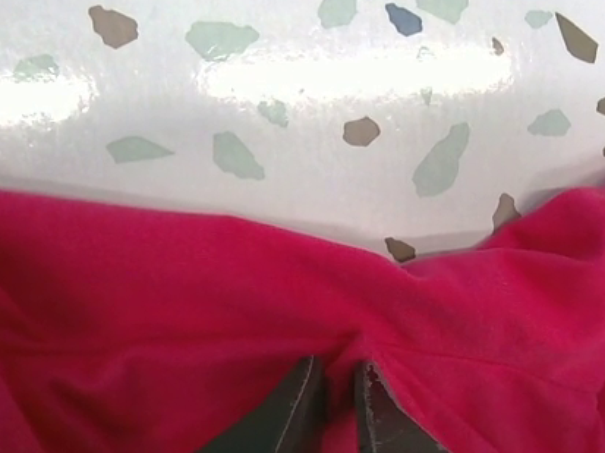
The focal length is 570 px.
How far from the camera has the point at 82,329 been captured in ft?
0.475

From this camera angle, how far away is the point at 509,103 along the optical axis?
6.44 inches

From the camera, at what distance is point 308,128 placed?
0.511 ft

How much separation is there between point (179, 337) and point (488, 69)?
0.369ft

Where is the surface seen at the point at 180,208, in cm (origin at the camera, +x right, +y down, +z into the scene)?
(-3.1, -0.4, 15.4)

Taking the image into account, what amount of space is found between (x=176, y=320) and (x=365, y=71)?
0.082m

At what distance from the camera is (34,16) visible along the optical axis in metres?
0.143

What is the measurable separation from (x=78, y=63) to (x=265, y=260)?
6.4 centimetres

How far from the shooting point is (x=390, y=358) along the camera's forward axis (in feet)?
0.502

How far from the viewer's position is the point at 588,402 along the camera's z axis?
0.161 metres

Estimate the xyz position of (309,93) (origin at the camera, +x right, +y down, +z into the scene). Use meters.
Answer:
(0.002, -0.035, 0.155)

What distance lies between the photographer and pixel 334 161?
0.519 feet

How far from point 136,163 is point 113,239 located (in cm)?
2.1

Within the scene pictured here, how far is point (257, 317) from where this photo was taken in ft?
0.490

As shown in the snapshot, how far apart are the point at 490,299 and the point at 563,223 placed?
0.032 m

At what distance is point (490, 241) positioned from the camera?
0.550ft

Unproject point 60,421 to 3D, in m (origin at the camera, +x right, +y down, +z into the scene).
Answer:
(-0.056, 0.045, 0.136)

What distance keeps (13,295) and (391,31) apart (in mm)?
115
